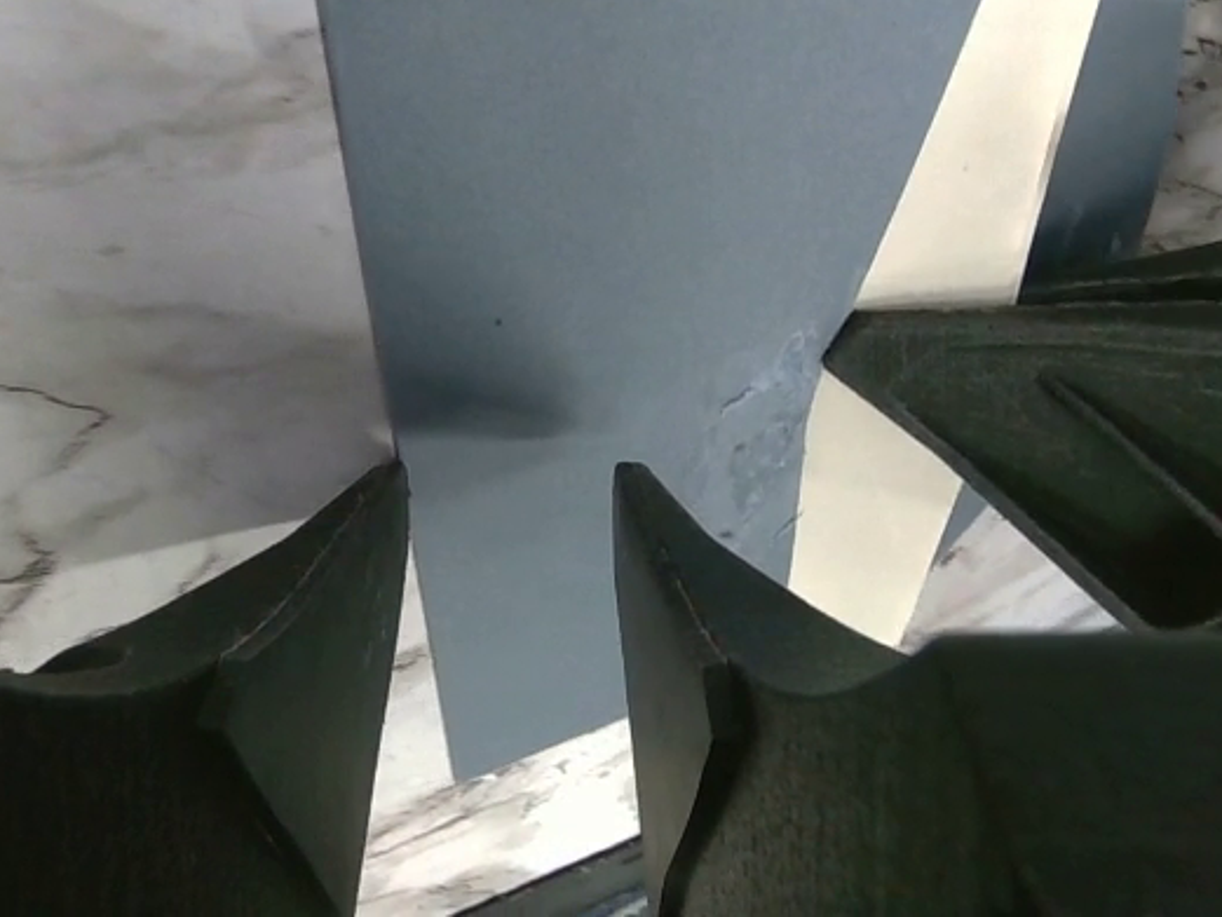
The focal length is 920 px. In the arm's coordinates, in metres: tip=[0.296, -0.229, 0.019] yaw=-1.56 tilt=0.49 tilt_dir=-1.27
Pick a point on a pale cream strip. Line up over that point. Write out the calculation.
Pale cream strip: at (876, 493)
Going straight down, the gripper lands at: (488, 453)
Offset right in the image ≈ 0.090 m
Offset up in the image ≈ -0.048 m
Image right, in the arm's axes = (cos(yaw), sin(yaw)) = (cos(-1.56), sin(-1.56)) = (0.011, -1.000)
Image up, in the arm's axes = (-sin(yaw), cos(yaw)) = (1.000, 0.011)
Move = offset right · image right + offset up · image up = 0.090 · (0.011, -1.000) + (-0.048) · (1.000, 0.011) = (-0.047, -0.091) m
Target = tip + move = (0.296, -0.229) + (-0.047, -0.091) = (0.249, -0.320) m
Distance to move = √((-0.047)² + (-0.091)²) = 0.102 m
Lined up before moving (within 0.02 m)? 0.102 ≥ 0.02, so no
